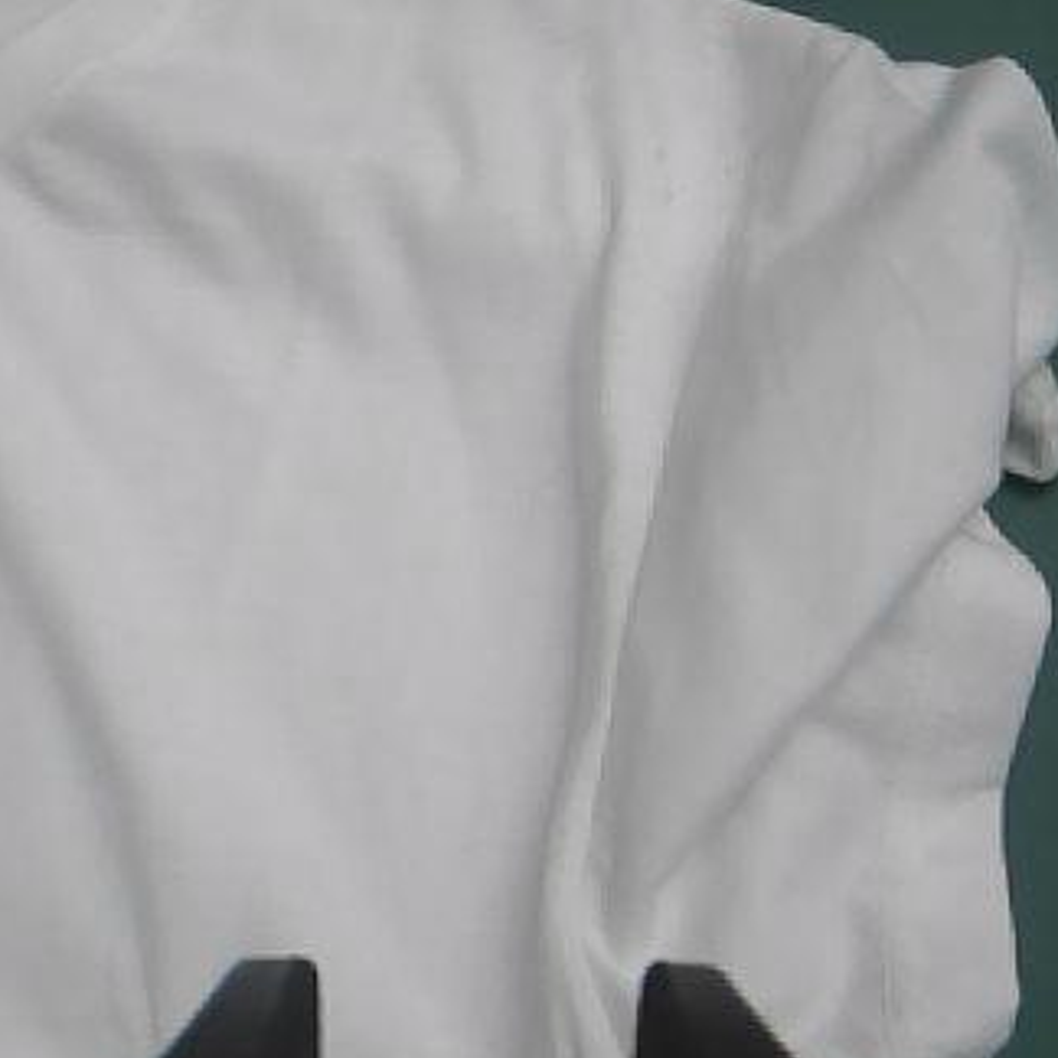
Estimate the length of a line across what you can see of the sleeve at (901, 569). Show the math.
True size ≈ 7.8 cm
Edges: (644, 542), (1043, 584)
Size in the image = √((1043 - 644)² + (584 - 542)²) = 401 px
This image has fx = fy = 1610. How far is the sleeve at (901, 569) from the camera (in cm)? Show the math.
Distance = focal length · true size / size in the image = 1610 · 7.8 / 401 = 31.3 cm
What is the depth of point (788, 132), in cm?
35.5
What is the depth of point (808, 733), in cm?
31.2
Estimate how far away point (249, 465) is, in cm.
34.9
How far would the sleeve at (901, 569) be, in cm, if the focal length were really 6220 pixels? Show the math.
Distance = focal length · true size / size in the image = 6220 · 7.8 / 401 = 121.0 cm
